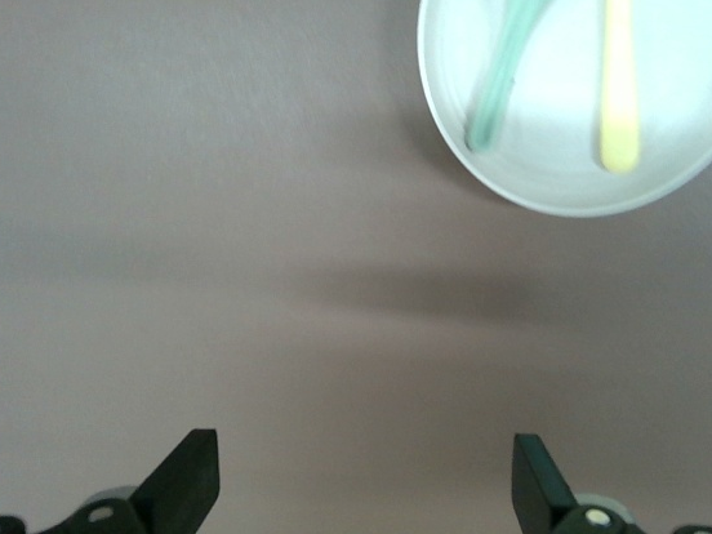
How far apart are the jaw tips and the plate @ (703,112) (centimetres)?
29.1 cm
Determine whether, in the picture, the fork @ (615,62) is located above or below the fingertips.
above
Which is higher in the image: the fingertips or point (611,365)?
point (611,365)
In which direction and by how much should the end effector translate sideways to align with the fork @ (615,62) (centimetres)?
14.1 cm right
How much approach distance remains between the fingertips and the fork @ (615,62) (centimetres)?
14.9 cm
